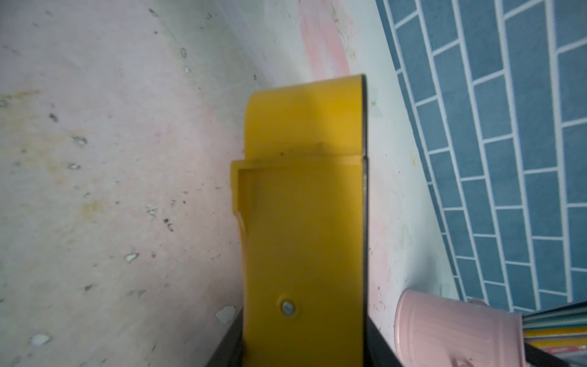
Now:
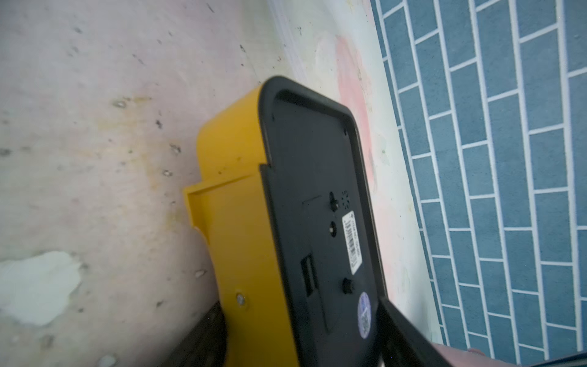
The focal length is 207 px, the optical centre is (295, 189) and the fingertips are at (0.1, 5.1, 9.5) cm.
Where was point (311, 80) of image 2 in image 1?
[259, 33]
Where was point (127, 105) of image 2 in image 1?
[8, 103]
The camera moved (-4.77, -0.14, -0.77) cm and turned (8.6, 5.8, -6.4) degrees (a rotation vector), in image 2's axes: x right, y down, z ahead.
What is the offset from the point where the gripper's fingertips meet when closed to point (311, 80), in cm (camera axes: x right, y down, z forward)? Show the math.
In image 1: (259, 33)
Lens distortion: small
With the camera's turn undone = (259, 33) rotated by (-8.6, -5.8, 6.4) degrees = (256, 71)
Shift in x = 256 − 311 = -55 px
Pixels from centre = 256 − 295 = -39 px
Depth = (focal length × move right − pixels from centre × move ahead) / shift = (207 × (-4.77) − (-39) × (-0.77)) / (-55) = (-987.39 − 30.03) / (-55) = -1017.42 / (-55) = 18.5 cm
Right of the camera ≈ 1.5 cm
Down from the camera ≈ -9.1 cm
From the fingertips = (right, down, depth) − fingertips = (1.5, -9.1, 18.5) − (0.1, 5.1, 9.5) = (1.4, -14.2, 9.0) cm
If I closed now, would that point be between the fingertips? no
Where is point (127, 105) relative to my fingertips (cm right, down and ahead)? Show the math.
In image 1: (8, 103)
Lens distortion: small
With the camera's turn undone = (8, 103) rotated by (-8.6, -5.8, 6.4) degrees = (-28, 92)
Shift in x = -28 − 127 = -155 px
Pixels from centre = -28 − 295 = -323 px
Depth = (focal length × move right − pixels from centre × move ahead) / shift = (207 × (-4.77) − (-323) × (-0.77)) / (-155) = (-987.39 − 248.71) / (-155) = -1236.1 / (-155) = 8.0 cm
Right of the camera ≈ -6.6 cm
Down from the camera ≈ -3.1 cm
From the fingertips = (right, down, depth) − fingertips = (-6.6, -3.1, 8.0) − (0.1, 5.1, 9.5) = (-6.7, -8.2, -1.5) cm
If I closed now, would that point be between the fingertips? no
